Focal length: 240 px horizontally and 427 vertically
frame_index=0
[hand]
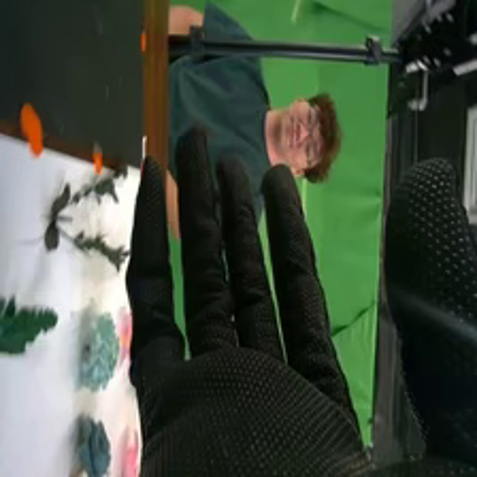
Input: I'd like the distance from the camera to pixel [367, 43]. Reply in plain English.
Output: Pixel [367, 43] sits 0.536 metres from the camera.
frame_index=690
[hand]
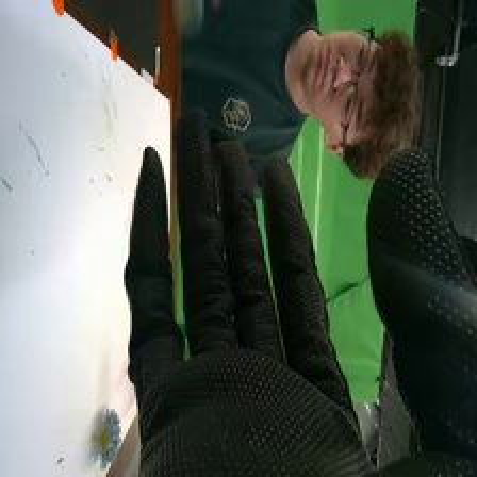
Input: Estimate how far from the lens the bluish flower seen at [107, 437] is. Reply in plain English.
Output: Looking through the camera, the bluish flower seen at [107, 437] is about 0.280 metres away.
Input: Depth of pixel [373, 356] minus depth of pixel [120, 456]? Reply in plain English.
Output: The range offset of pixel [373, 356] beyond pixel [120, 456] is 1.158 metres.
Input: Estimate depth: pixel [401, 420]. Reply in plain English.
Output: From where the picture was taken, pixel [401, 420] is about 2.587 metres away.
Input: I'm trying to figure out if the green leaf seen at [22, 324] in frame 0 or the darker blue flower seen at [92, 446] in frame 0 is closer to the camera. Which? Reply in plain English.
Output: Between the green leaf seen at [22, 324] in frame 0 and the darker blue flower seen at [92, 446] in frame 0, the lens is nearest to the green leaf.
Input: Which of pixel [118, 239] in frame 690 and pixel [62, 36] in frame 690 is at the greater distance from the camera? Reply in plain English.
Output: Comparing how far pixel [118, 239] in frame 690 and pixel [62, 36] in frame 690 are from the camera, the farther is pixel [118, 239] in frame 690.
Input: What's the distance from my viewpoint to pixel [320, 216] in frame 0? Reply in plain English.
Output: Seen from the camera, pixel [320, 216] in frame 0 lies at a depth of 1.457 metres.
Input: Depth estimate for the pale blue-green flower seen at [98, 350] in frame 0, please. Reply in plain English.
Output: The pale blue-green flower seen at [98, 350] in frame 0 appears at a camera distance of 0.239 metres.
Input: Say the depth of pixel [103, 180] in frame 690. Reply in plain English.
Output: From the lens, pixel [103, 180] in frame 690 is about 0.274 metres away.
